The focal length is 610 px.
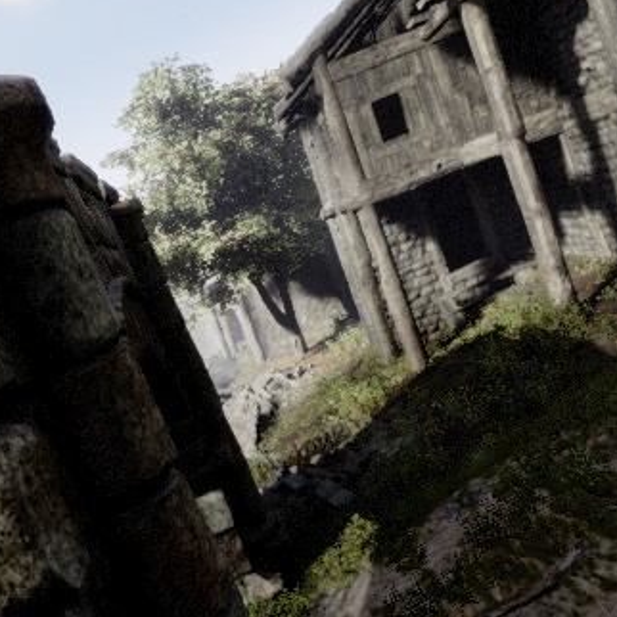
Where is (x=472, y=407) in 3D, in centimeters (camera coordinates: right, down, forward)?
(272, 164, 1081)

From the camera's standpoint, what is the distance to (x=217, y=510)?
761 cm

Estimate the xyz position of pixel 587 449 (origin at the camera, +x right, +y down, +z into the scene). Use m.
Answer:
(3.08, 1.56, 7.30)

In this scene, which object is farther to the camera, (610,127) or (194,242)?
(194,242)

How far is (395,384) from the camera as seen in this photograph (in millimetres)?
14214

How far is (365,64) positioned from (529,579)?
35.5ft

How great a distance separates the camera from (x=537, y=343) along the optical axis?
36.0ft

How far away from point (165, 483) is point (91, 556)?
20.1 inches

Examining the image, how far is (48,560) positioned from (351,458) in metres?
9.81

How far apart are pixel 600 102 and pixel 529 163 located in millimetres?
2162

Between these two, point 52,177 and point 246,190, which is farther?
point 246,190

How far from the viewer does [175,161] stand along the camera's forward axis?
70.4 ft

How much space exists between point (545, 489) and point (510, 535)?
771mm

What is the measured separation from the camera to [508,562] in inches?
244

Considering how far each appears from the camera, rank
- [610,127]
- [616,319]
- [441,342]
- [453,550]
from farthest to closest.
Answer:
[441,342], [610,127], [616,319], [453,550]

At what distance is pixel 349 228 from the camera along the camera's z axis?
16.0 m

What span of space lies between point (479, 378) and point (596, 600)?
649cm

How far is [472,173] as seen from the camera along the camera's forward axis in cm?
1600

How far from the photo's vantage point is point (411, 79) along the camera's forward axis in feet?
44.2

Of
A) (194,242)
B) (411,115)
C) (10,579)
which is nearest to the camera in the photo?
(10,579)

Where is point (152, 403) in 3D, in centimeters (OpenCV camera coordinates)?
(-71, 42, 272)

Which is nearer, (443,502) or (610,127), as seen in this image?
(443,502)

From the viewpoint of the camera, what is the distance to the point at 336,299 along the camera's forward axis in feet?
107
